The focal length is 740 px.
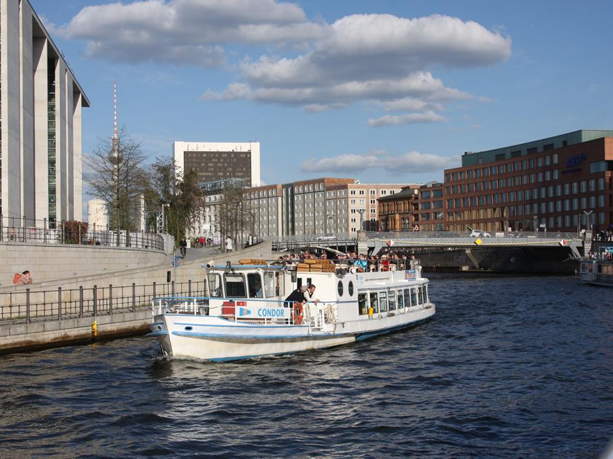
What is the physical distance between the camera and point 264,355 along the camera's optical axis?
29742 mm

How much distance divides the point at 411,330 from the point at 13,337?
21.1 metres

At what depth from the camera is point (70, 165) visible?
7682cm

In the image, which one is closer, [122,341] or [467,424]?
[467,424]

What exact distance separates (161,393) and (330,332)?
10945mm

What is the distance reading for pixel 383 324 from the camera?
124ft

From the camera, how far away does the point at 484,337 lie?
121 feet

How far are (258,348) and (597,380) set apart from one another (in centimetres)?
1251

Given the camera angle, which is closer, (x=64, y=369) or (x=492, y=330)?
(x=64, y=369)

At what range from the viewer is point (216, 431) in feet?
61.2

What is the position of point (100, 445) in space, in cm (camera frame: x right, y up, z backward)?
(-478, -503, -1715)

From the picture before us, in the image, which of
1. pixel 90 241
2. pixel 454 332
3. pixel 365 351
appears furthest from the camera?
pixel 90 241

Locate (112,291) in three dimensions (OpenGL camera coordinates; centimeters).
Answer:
(-1034, -334, -3945)

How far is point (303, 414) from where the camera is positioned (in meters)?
20.7

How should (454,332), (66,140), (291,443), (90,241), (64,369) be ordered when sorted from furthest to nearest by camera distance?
(66,140) > (90,241) > (454,332) > (64,369) > (291,443)

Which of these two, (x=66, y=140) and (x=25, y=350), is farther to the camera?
(x=66, y=140)

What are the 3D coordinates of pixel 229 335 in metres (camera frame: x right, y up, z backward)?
(-2.94, -4.08, -28.36)

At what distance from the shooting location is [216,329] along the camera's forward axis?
28.1 metres

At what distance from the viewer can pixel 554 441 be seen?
17436 mm

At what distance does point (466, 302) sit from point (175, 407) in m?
40.1

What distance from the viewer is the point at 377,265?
42.1 metres

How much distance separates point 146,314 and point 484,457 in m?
24.2

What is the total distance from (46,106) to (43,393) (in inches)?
1733
